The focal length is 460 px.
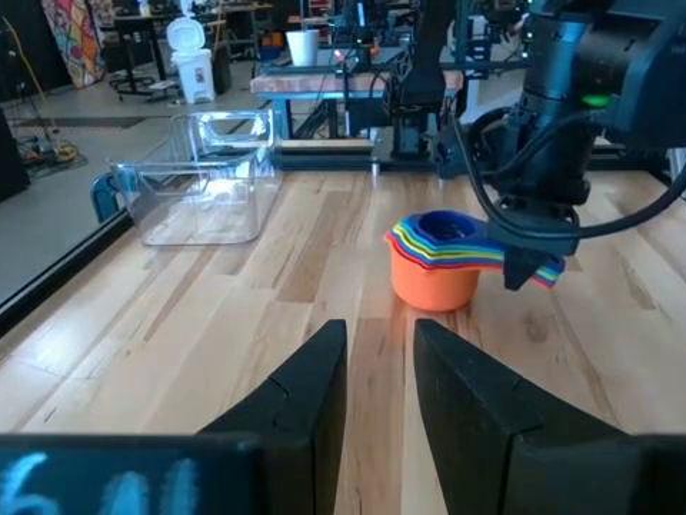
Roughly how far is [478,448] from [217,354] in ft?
1.129

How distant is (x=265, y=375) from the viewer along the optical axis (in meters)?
0.360

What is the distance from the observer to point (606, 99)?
25.8 cm

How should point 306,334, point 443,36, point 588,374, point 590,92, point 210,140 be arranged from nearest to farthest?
point 590,92
point 588,374
point 306,334
point 443,36
point 210,140

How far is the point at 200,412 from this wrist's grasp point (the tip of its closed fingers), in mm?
263

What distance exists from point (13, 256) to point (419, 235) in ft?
8.576

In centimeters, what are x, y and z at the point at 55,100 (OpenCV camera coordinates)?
(-279.7, -152.1, 446.7)

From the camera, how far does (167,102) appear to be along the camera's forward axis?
444.5 centimetres

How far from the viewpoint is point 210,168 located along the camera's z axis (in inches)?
20.18

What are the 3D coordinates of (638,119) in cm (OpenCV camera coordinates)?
(15.2, -7.1, 23.6)

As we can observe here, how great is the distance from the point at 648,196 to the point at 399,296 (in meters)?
0.419

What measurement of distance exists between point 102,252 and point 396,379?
0.400m

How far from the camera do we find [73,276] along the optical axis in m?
0.504

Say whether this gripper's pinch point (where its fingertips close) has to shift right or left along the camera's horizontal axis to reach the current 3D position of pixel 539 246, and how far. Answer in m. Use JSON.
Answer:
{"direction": "right", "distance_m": 0.113}

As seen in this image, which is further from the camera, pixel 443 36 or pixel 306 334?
pixel 443 36

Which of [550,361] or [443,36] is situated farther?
[443,36]

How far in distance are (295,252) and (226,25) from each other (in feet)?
14.987

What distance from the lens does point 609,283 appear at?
1.462ft

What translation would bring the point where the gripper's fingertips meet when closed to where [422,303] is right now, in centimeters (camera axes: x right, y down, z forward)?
(6.2, 2.2, 31.1)

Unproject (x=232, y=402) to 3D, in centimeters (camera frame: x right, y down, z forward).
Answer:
(-8.1, 10.6, 33.6)

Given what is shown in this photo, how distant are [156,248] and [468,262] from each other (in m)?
0.372

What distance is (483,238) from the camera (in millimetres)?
390

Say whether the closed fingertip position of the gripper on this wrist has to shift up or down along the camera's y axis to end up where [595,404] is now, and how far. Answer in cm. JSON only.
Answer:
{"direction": "down", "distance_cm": 8.2}

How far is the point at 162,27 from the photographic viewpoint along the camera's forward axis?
14.205ft

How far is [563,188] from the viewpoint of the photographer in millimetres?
321

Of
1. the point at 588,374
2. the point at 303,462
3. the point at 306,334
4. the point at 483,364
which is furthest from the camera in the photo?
the point at 306,334

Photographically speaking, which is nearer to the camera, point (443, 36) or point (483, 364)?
point (483, 364)
